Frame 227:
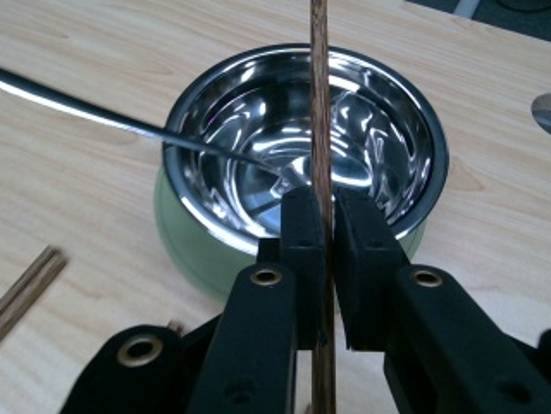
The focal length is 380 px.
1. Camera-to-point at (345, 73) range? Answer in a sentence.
The camera is 21.3cm from the point at (345, 73).
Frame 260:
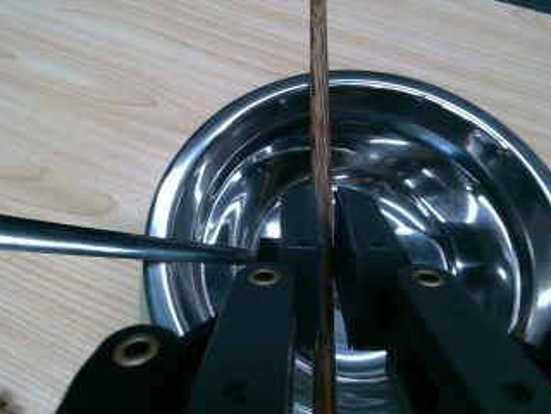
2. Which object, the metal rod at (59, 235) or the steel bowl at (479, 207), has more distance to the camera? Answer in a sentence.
The steel bowl is the farther one.
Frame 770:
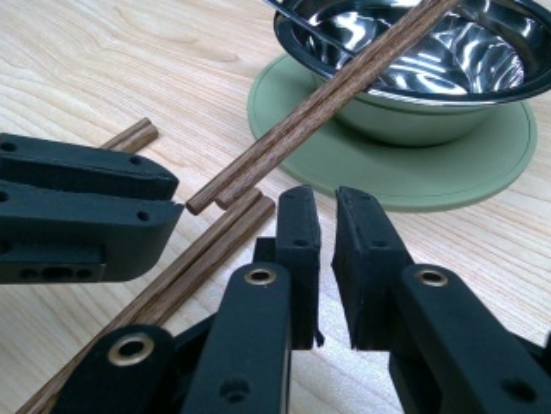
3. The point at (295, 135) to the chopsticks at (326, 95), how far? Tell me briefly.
Roughly 2.1cm.
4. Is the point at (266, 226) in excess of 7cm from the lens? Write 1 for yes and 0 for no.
1
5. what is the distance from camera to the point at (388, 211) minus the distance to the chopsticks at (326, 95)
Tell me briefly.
4.2cm farther.
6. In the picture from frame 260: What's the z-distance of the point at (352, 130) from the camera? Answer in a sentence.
Its depth is about 15.5cm.
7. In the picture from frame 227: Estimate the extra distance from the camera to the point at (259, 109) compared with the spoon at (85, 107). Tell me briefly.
Approximately 6.1cm.
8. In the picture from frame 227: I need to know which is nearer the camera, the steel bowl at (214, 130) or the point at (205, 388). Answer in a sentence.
The point at (205, 388) is the nearer one.
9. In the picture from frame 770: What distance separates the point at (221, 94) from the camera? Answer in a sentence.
It's roughly 23.1cm from the lens.
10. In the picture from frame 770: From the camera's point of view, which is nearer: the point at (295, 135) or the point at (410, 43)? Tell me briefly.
the point at (295, 135)
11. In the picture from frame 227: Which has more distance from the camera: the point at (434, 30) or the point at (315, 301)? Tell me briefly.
The point at (434, 30), by depth.
